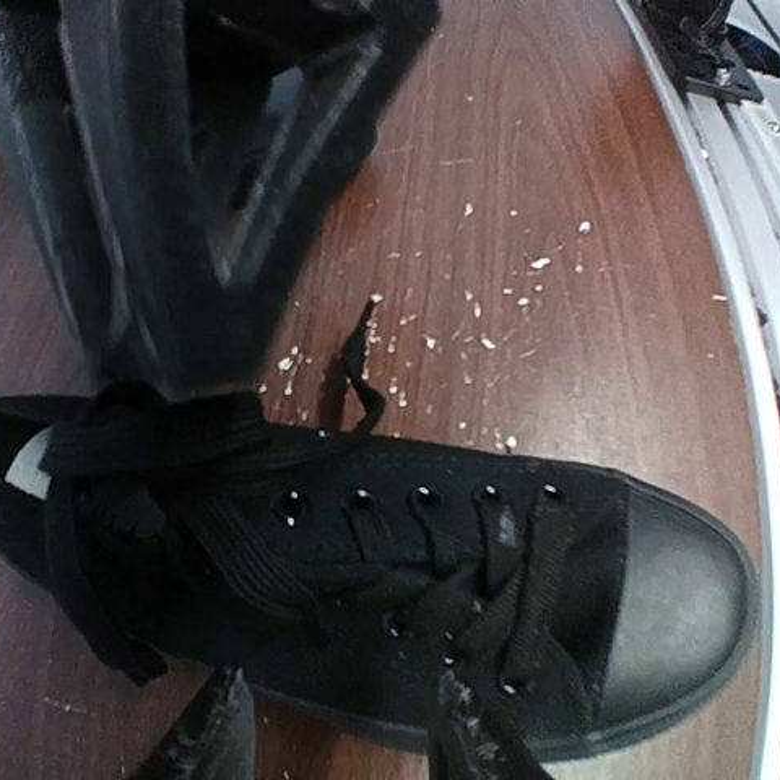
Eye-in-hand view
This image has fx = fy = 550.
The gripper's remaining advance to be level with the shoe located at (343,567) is 3.0 centimeters.
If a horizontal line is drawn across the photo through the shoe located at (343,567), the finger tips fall below it.
